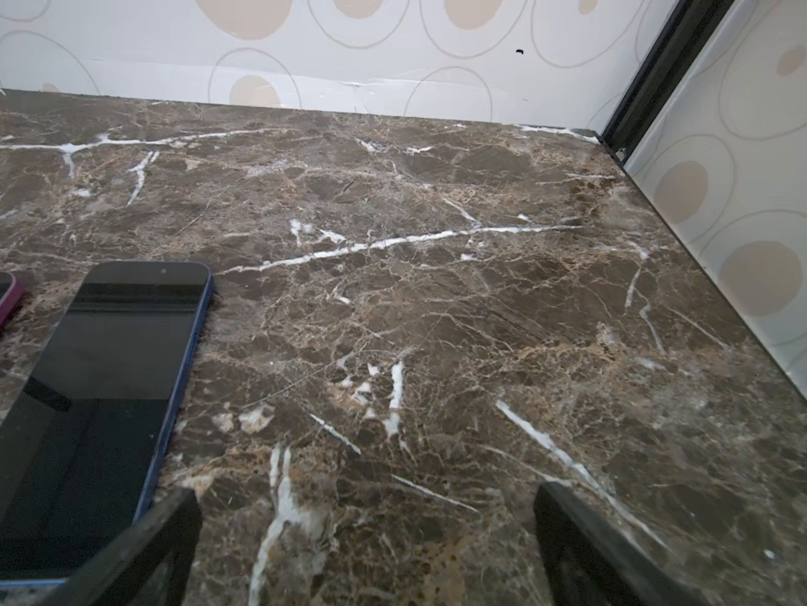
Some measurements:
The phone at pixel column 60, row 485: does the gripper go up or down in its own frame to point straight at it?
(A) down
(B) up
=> A
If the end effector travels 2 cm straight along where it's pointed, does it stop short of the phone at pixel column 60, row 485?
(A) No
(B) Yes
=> B
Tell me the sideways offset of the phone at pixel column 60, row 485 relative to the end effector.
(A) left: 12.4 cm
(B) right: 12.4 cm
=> A
